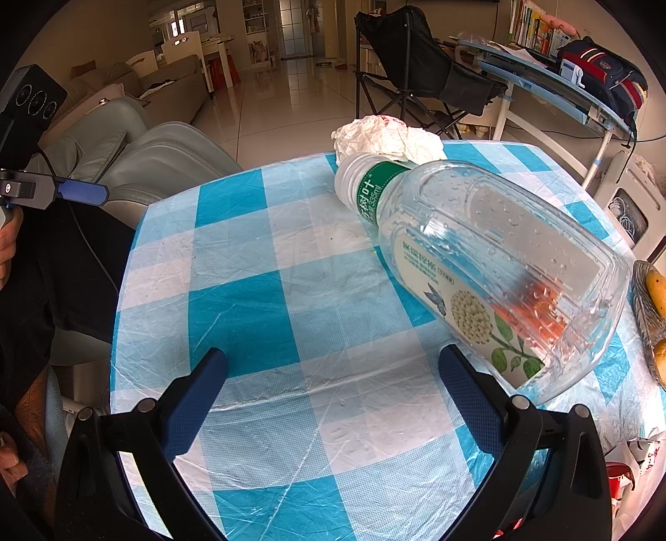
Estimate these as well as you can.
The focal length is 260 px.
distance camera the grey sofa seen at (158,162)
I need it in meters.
0.395 m

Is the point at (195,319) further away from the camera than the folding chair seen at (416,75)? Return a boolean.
False

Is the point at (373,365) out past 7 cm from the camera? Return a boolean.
True

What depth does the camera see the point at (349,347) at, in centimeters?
11.1 cm

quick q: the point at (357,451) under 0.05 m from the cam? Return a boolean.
False

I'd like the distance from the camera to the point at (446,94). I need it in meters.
0.660 m

